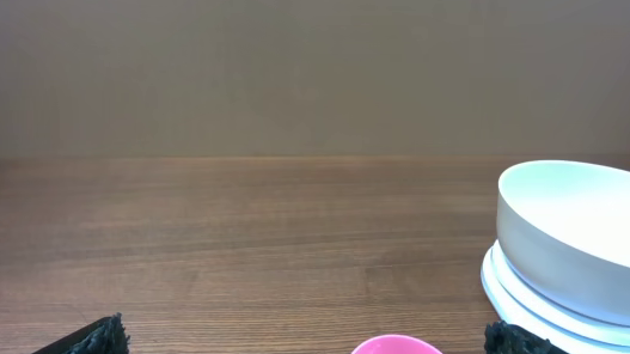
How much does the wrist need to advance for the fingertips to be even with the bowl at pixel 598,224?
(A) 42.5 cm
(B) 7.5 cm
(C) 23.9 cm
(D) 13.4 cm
C
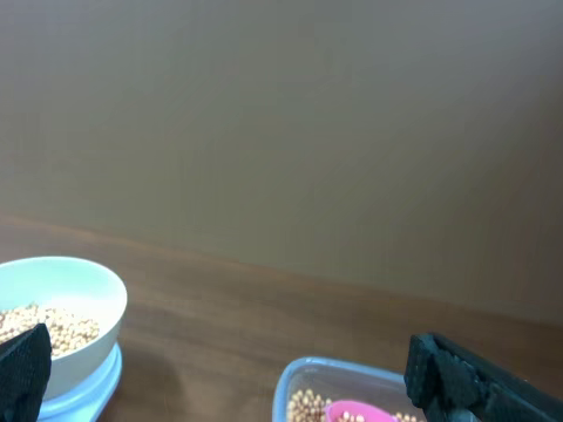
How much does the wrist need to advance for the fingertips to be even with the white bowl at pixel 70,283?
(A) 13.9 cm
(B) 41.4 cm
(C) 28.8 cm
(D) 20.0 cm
C
